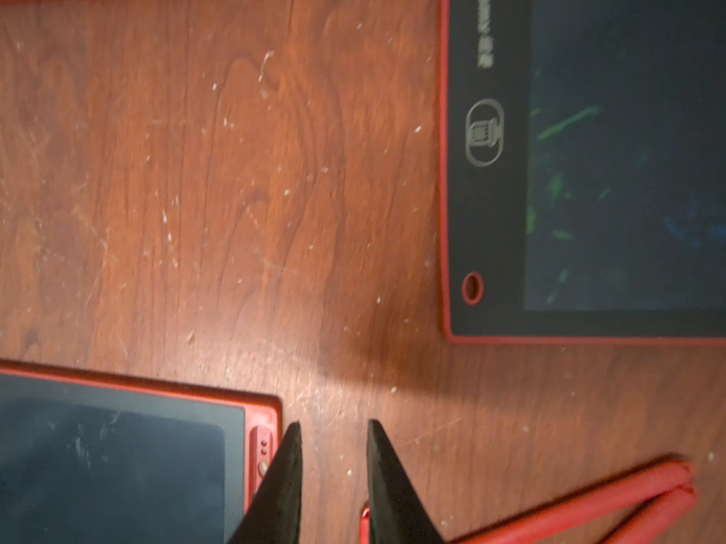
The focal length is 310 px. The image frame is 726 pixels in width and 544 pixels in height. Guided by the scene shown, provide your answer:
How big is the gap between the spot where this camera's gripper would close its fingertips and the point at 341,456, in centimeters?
4.4

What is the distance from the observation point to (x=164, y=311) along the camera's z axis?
12.7cm

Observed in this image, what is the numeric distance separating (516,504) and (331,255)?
0.399 ft

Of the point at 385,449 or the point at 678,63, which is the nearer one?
the point at 385,449

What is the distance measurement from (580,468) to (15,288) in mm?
255

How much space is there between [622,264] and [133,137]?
19.3 cm

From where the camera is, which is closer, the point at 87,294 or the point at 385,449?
the point at 385,449

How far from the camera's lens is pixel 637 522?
0.128m

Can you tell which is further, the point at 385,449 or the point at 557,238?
the point at 557,238

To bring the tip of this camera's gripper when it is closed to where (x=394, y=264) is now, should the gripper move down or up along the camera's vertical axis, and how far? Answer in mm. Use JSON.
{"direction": "up", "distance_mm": 53}

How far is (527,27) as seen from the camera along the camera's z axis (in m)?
0.108

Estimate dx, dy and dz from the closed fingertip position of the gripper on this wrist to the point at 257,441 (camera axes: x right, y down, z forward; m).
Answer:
(-0.039, 0.020, 0.036)

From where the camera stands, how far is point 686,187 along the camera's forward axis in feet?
0.370

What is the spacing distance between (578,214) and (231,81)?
5.38 inches

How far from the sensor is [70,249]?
0.409ft

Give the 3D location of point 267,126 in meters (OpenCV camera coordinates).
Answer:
(-0.038, -0.053, 0.116)

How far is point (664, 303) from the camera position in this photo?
118 mm

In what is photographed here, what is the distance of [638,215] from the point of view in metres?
0.114

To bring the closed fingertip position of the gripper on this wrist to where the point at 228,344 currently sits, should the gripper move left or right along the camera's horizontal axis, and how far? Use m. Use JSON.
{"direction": "left", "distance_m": 0.051}

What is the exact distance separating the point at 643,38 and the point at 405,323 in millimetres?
119

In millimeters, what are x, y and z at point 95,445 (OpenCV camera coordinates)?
(-127, 76, 135)

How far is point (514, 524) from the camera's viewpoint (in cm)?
13.1

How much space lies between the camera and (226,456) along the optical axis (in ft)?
0.436

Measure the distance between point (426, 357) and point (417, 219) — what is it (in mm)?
51

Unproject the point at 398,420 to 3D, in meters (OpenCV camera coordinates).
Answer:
(0.014, 0.057, 0.129)
